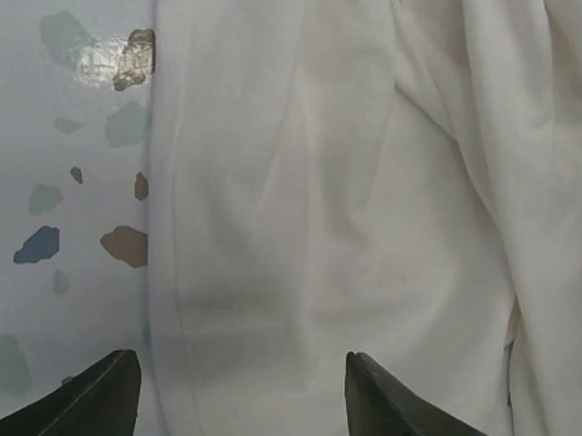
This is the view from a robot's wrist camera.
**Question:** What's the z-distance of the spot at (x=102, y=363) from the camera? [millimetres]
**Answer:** 127 mm

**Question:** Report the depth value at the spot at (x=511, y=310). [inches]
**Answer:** 9 in

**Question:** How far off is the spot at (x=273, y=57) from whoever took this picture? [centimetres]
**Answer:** 19 cm

